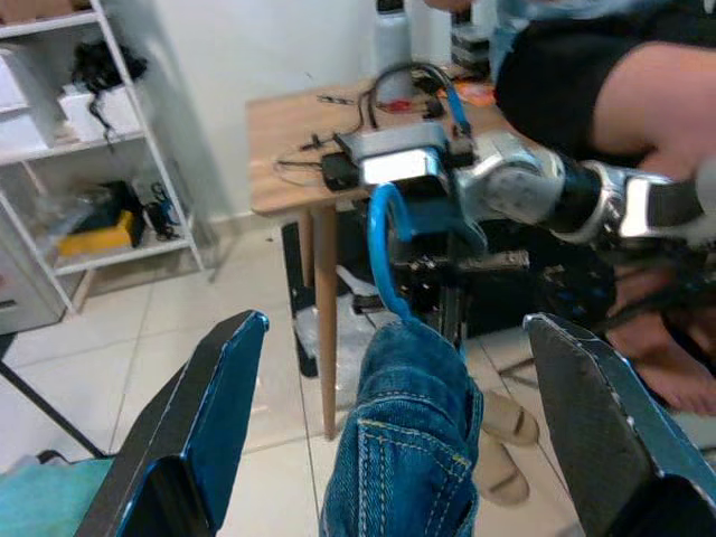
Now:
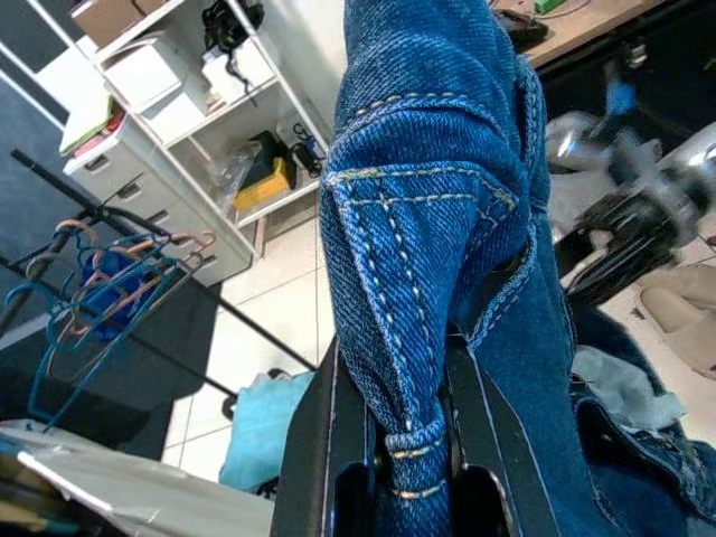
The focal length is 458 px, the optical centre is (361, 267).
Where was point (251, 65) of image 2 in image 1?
[118, 112]
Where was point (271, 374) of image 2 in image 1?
[41, 457]
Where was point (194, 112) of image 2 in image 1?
[36, 139]
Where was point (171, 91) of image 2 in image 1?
[14, 108]
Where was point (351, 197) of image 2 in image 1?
moved
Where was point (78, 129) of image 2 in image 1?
out of view
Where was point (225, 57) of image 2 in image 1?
[91, 96]
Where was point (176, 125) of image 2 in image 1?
[9, 146]
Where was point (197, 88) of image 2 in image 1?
[47, 116]
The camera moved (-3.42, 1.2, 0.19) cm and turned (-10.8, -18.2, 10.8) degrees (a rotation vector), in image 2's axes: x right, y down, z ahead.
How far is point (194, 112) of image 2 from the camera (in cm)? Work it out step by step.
Same point in image 1: (36, 139)
Lens distortion: small
With the camera's turn undone = (36, 139) rotated by (10.8, 18.2, -10.8) degrees = (185, 115)
Shift in x = 185 - 194 = -9 px, too small to triangulate
Depth ≈ 157.8 cm
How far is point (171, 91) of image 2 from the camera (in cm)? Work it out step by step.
Same point in image 1: (14, 108)
Lens distortion: small
With the camera's turn undone = (14, 108) rotated by (10.8, 18.2, -10.8) degrees = (162, 92)
Shift in x = 162 - 171 = -9 px, too small to triangulate
Depth ≈ 150.7 cm
